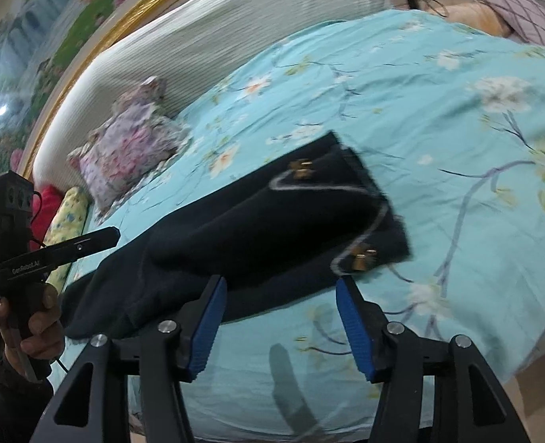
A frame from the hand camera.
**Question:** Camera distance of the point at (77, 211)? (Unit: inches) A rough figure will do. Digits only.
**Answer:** 28

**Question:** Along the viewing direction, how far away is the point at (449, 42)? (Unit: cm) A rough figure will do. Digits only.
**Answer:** 24

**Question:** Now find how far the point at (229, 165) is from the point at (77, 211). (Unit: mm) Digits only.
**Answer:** 763

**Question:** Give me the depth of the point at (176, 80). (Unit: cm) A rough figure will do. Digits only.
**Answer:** 57

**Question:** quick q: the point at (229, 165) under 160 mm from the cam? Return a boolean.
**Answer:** False

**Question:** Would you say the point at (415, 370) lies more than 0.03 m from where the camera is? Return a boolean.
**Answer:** True

